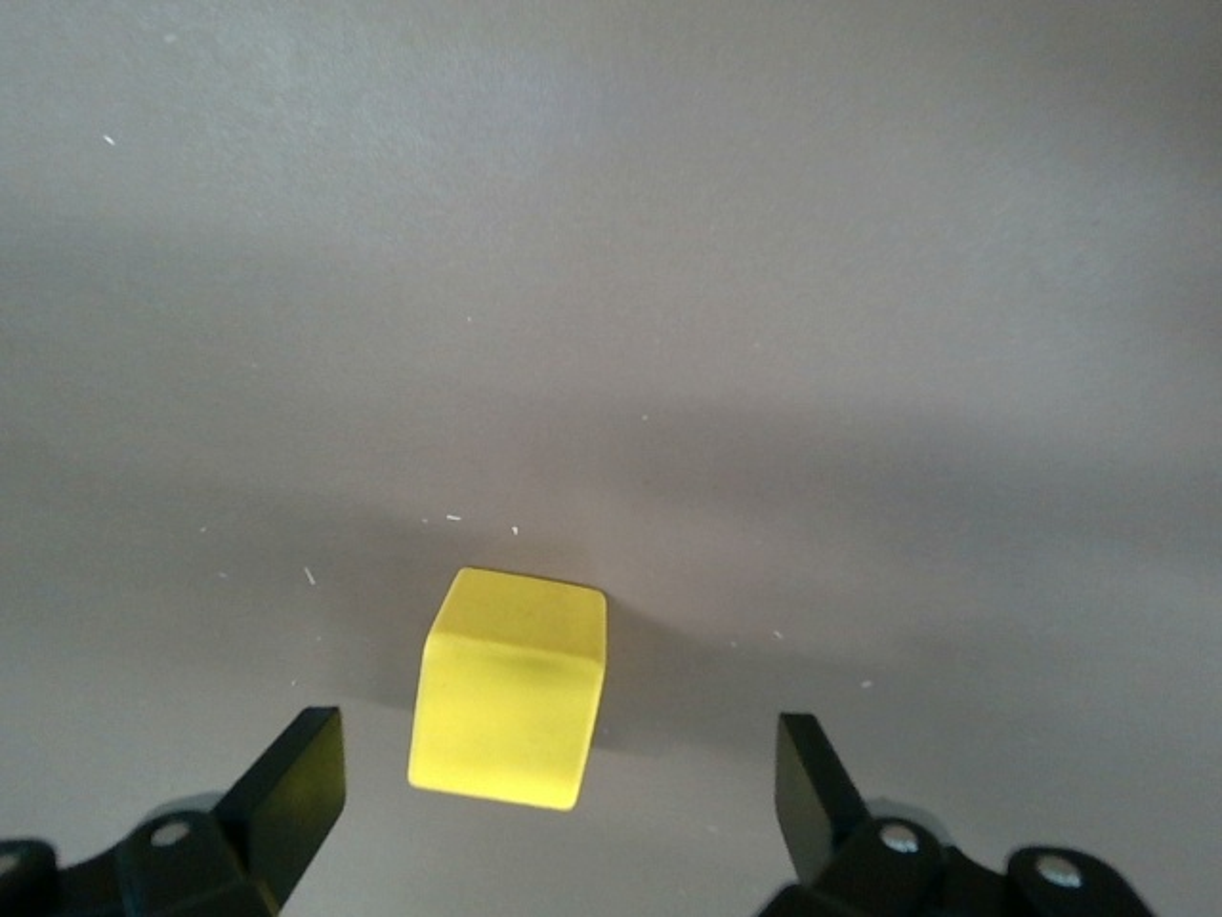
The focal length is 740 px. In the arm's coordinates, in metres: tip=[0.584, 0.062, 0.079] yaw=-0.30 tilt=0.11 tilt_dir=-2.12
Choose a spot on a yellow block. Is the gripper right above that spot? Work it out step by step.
Yellow block: pixel (516, 648)
Going straight down, the gripper lands at: (582, 622)
Gap right in the image ≈ -0.017 m
Gap up in the image ≈ -0.001 m
Image right, in the arm's axes = (cos(yaw), sin(yaw)) = (cos(-0.30), sin(-0.30)) = (0.955, -0.296)
Image up, in the arm's axes = (-sin(yaw), cos(yaw)) = (0.296, 0.955)
Move = gap right × image right + gap up × image up = -0.017 × (0.955, -0.296) + (-0.001) × (0.296, 0.955) = (-0.017, 0.004) m
Target = tip + move = (0.584, 0.062) + (-0.017, 0.004) = (0.567, 0.066) m
Length of the move = √((-0.017)² + 0.004²) = 0.017 m
Lined up (within 0.02 m)? 0.017 < 0.02, so yes
